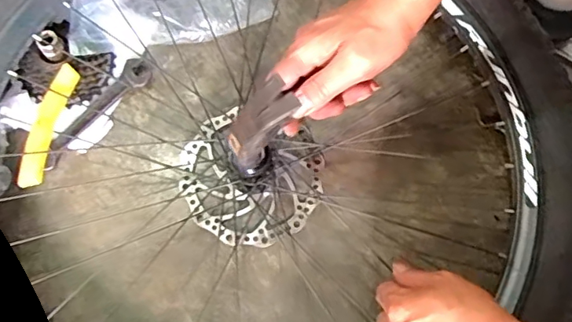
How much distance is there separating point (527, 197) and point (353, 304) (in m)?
0.200

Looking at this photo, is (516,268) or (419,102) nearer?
(516,268)

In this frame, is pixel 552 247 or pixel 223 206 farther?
pixel 223 206

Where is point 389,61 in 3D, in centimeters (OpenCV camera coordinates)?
(7.7, -7.4, 38.7)

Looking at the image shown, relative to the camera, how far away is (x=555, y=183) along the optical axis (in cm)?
49.7

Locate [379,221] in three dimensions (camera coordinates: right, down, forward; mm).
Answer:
(100, 65, 551)

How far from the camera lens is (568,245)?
0.479m

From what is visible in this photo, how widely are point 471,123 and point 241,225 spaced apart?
28.3 cm

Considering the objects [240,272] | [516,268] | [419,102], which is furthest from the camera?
[419,102]

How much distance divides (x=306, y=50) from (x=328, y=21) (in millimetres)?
28

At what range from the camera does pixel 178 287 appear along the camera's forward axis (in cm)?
53.3

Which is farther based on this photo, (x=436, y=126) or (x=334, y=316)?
(x=436, y=126)

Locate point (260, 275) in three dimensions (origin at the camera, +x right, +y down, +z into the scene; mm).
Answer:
(-26, 118, 533)

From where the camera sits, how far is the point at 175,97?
22.60 inches

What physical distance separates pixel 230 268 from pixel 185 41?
261mm

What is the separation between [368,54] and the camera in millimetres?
378

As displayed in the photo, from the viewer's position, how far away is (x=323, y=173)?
1.851ft

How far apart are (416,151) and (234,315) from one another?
26.3 cm

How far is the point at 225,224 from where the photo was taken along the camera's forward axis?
541mm

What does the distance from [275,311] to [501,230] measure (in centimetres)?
25.3

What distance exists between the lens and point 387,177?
0.564 metres

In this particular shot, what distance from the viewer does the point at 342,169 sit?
56.8 centimetres

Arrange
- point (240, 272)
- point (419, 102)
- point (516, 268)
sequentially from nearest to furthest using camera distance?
point (516, 268)
point (240, 272)
point (419, 102)
